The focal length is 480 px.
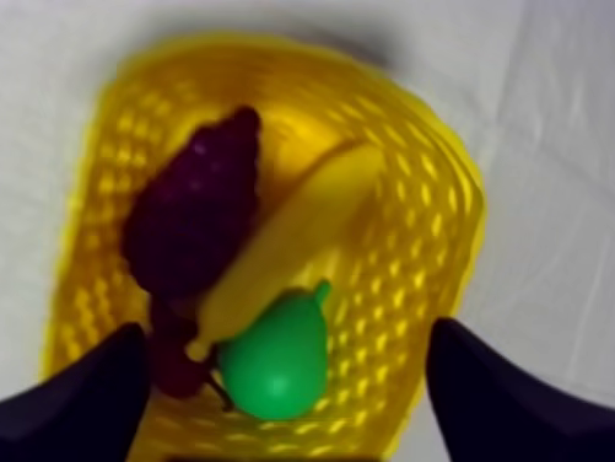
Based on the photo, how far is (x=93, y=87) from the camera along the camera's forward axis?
0.25 m

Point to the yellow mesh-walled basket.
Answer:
(435, 173)

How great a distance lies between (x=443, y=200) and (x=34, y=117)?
238 millimetres

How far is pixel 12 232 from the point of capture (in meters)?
0.26

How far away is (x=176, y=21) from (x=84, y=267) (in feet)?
0.51

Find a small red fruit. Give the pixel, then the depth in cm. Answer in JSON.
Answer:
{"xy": [174, 360], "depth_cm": 24.9}

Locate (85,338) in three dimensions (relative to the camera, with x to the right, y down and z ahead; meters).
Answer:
(-0.101, 0.049, 0.196)

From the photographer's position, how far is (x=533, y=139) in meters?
0.32

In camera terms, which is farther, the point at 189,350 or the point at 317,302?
the point at 317,302

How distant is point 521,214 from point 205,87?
24.1 centimetres

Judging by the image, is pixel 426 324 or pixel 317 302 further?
pixel 317 302

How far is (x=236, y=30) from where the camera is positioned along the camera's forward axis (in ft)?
0.86

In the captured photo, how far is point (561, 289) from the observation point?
351mm

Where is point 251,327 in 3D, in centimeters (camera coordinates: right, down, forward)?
(-3.1, 5.4, 26.1)

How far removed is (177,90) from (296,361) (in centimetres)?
15.3

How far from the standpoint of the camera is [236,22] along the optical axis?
263 mm

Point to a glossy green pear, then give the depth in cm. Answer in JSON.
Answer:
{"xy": [278, 360], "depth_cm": 25.2}

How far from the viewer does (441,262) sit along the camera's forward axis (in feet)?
0.76

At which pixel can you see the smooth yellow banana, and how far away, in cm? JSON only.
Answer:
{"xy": [292, 235], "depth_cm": 26.3}

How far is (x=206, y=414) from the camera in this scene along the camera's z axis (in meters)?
0.26

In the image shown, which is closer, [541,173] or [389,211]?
[389,211]
